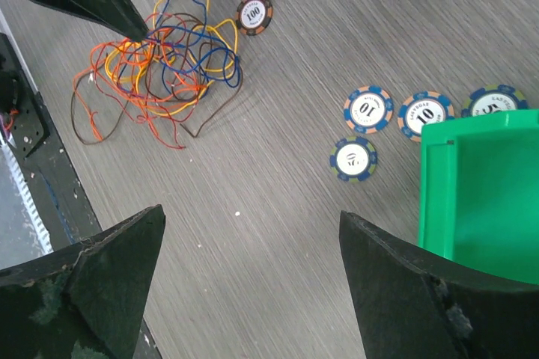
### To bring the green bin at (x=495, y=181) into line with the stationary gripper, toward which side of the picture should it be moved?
left

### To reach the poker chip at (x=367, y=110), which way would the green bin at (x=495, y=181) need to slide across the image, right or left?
left

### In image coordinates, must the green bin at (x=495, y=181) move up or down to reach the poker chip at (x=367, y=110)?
up

